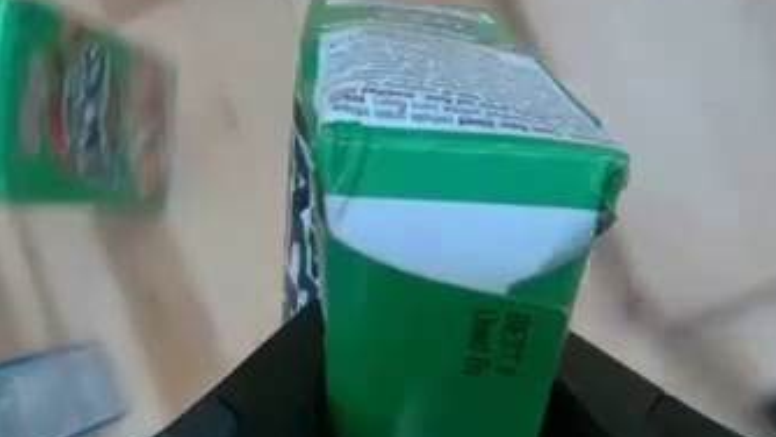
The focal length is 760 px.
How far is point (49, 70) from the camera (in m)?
0.28
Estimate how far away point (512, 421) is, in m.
0.08
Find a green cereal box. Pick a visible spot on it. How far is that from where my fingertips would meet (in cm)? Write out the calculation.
Where the fingertips would meet: at (407, 332), depth ~ 10.9 cm
Green cereal box: at (42, 94), depth ~ 27.1 cm
Forward = object depth - fingertip depth = 27.1 - 10.9 = 16.2 cm
Right of the fingertips ~ -11.6 cm
Down from the fingertips ~ -5.8 cm
Distance = sqrt(forward**2 + right**2 + down**2) = sqrt(16.2**2 + (-11.6)**2 + (-5.8)**2) = 20.8 cm
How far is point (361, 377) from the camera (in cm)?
7.7
